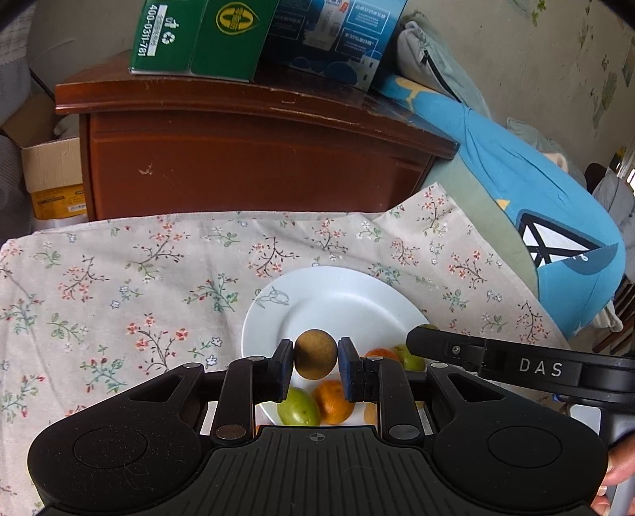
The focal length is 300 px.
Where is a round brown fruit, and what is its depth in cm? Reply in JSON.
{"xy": [315, 354], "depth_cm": 14.0}
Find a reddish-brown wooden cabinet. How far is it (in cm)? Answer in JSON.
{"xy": [246, 167], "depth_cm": 29.9}
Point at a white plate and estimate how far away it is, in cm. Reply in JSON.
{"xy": [341, 301], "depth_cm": 30.6}
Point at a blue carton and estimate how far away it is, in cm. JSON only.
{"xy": [337, 31], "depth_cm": 38.0}
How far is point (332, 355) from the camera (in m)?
0.14
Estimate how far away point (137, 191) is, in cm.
26.0
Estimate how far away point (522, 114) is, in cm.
84.7
